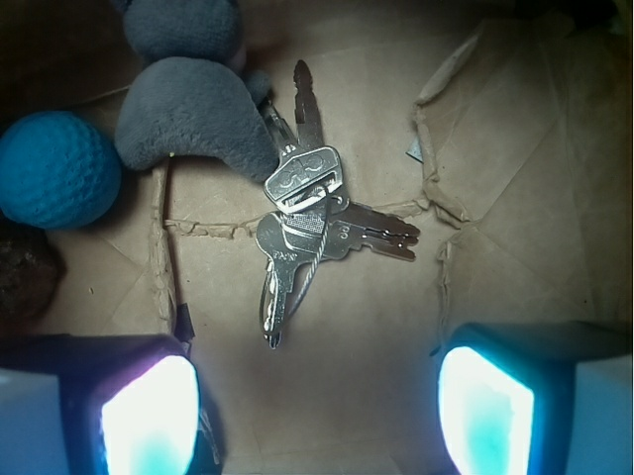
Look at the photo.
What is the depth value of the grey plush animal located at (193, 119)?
Around 0.098 m
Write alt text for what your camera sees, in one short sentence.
A bunch of metal keys lies on creased brown paper or cardboard, near other small objects and between two glowing gripper fingers.
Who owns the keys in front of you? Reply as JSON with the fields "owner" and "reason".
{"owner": null, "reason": "I can't tell who owns the keys from a photo."}
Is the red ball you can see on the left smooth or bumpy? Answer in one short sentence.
The ball on the left is blue, not red, and its surface looks bumpy.
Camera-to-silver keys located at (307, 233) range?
Around 0.122 m
